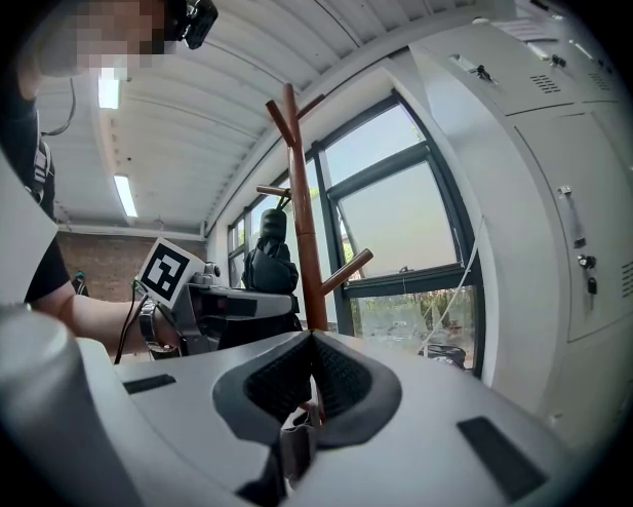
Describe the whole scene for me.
The camera looks up past a white and black gripper toward a wooden coat stand with a black bag hanging on it. A person in dark clothing is on the left, their arm next to a grey device carrying a black and white square marker. Dark-framed windows, a white corrugated ceiling with strip lights, and light grey lockers with keys in their locks fill the background.
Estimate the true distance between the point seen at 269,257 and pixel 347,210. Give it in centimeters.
122
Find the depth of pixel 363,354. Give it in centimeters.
7
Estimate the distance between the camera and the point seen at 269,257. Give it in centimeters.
18
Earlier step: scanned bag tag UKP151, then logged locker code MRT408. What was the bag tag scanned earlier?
The bag tag was UKP151.
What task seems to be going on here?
Probably handling a bag at a coat rack
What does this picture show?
A fisheye wrist-camera view of a room with a brown wooden coat rack holding a black bag, a person's arm with a marker-tagged device on the left, windows behind, and light grey lockers on the right.
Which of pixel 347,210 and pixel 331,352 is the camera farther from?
pixel 347,210
